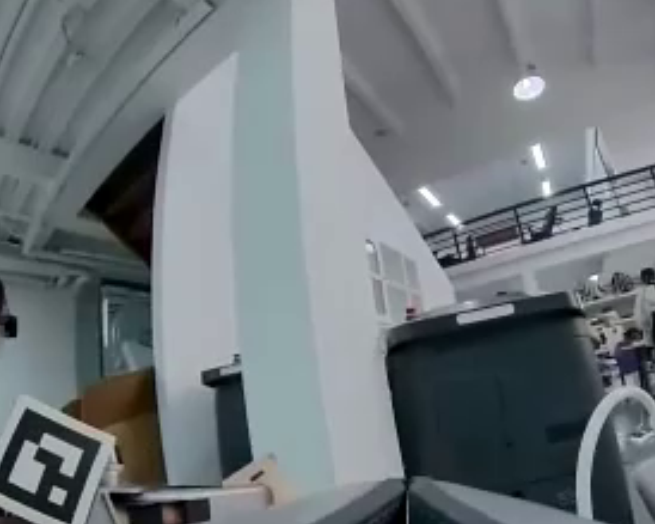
The distance between the camera and the surface at [233, 25] comes out to 4.6 feet.
The surface at [637, 49] lies at roughly 13.3 feet from the camera.
Measured in 3D, the distance from the surface at [548, 424] to the surface at [438, 10] is 18.4 feet.
The surface at [419, 1] is at a depth of 14.5 feet.
The surface at [438, 10] lies at roughly 14.8 feet from the camera.
Taking depth into account, the surface at [419, 1] and the surface at [300, 352] are 18.0 feet apart.
